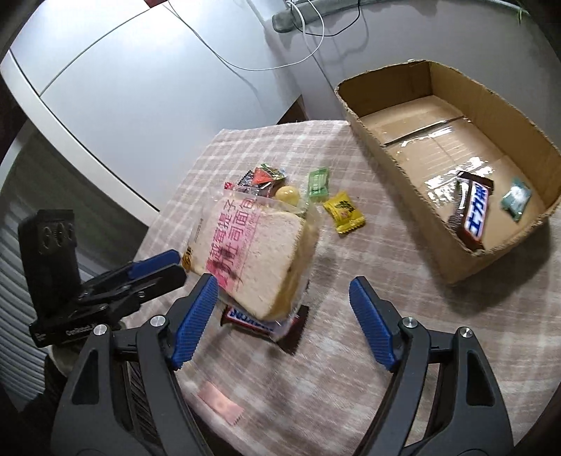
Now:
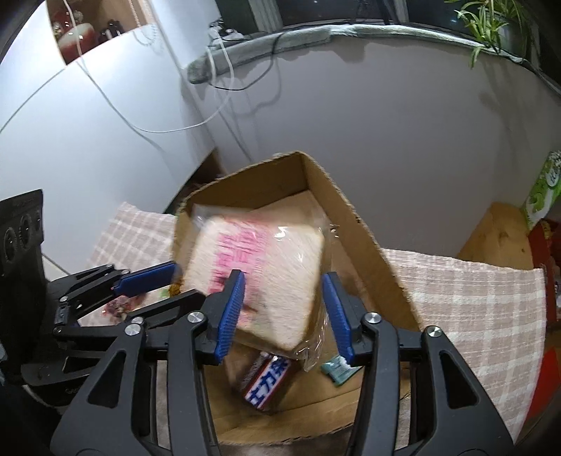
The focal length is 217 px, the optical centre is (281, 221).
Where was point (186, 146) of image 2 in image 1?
[276, 89]
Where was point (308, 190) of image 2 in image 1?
[433, 95]
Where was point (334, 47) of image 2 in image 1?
[412, 3]
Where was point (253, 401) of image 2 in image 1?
[472, 229]
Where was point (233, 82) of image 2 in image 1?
[324, 29]
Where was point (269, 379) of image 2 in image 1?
[478, 204]
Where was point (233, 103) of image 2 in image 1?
[321, 50]
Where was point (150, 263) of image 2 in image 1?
[282, 157]
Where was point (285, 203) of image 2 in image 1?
[417, 102]
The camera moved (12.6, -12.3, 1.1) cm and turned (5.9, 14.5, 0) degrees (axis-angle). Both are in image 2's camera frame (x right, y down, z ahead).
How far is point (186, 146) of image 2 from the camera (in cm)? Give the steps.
Same point in image 1: (276, 89)
Lens distortion: too large to triangulate
Estimated depth ≈ 60.3 cm
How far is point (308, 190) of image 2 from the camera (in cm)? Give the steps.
Same point in image 1: (433, 95)
Lens distortion: too large to triangulate
Estimated depth ≈ 28.2 cm
